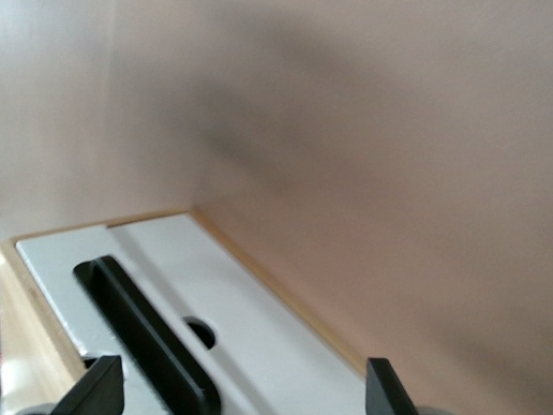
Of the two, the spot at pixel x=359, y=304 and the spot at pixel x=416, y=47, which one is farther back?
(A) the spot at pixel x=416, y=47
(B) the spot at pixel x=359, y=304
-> B
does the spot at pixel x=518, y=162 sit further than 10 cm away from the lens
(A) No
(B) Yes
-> B
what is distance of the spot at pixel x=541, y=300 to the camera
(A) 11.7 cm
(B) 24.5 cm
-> B
